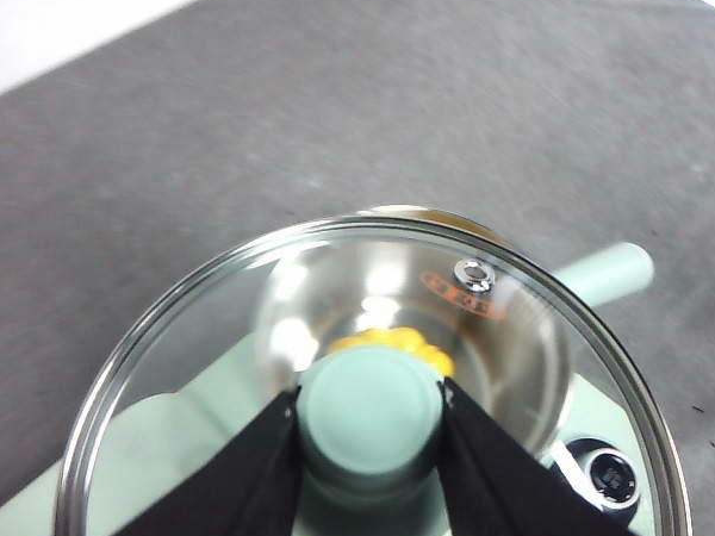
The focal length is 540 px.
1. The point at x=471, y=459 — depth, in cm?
Approximately 8.7 cm.
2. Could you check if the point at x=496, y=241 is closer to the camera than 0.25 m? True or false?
True.
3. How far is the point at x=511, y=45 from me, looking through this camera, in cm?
I'd estimate 60.3 cm.
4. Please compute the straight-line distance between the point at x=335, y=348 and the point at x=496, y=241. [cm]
6.2 cm
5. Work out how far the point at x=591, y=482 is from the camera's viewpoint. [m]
I'd estimate 0.301 m.
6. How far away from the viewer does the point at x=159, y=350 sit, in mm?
Somewhere near 160 mm.
